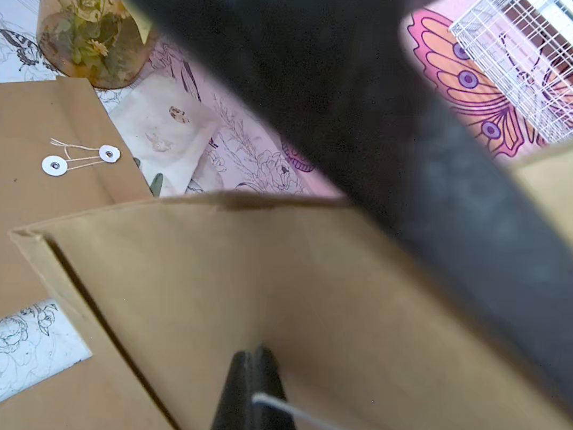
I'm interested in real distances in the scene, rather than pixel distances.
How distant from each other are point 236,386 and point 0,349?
0.307 meters

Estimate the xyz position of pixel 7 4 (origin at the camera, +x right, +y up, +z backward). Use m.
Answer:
(-0.375, 0.263, -0.420)

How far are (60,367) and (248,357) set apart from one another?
0.295 m

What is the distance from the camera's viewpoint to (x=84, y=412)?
306 millimetres

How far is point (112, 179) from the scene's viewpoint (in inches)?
15.23

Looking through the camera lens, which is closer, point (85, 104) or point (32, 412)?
point (32, 412)

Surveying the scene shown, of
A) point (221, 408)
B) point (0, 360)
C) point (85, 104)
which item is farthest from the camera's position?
point (85, 104)

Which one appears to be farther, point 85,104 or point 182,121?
point 182,121

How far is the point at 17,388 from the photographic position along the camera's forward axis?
284 millimetres

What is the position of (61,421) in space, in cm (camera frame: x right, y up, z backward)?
(-18.2, -15.3, -29.4)

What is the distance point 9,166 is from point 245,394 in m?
0.372

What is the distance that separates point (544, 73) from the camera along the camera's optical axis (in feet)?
1.478

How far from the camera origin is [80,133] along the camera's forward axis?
389 millimetres

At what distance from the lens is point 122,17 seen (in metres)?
0.385

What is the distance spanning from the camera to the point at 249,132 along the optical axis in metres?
0.614

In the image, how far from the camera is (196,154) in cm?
48.2

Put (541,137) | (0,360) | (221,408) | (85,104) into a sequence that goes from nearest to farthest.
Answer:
(221,408) < (0,360) < (85,104) < (541,137)

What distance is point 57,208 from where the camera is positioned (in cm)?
33.9

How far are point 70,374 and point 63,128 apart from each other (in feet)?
0.781

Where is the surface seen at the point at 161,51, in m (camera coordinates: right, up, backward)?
(-0.213, 0.260, -0.565)

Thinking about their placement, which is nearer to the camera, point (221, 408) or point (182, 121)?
point (221, 408)

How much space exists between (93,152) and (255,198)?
0.389 meters

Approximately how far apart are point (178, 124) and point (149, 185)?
122 mm
